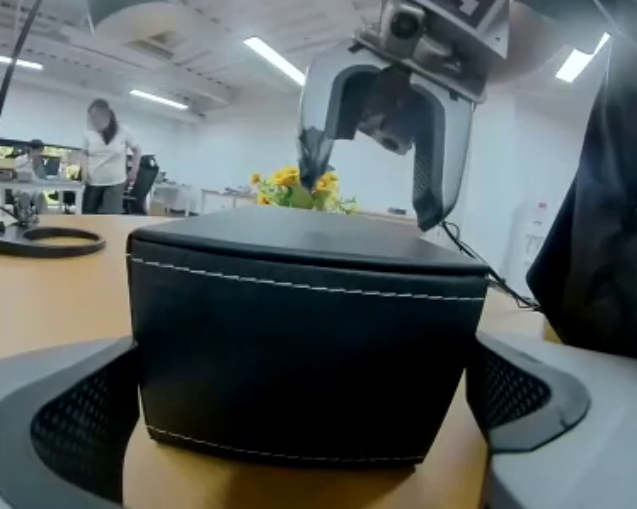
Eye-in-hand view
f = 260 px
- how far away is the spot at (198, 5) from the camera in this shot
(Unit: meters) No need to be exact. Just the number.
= 1.96
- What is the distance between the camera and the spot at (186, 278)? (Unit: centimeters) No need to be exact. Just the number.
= 8
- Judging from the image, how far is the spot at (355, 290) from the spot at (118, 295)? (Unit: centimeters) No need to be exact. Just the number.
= 24
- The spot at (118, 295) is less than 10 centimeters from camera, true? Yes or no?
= No
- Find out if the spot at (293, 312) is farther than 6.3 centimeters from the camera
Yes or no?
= Yes
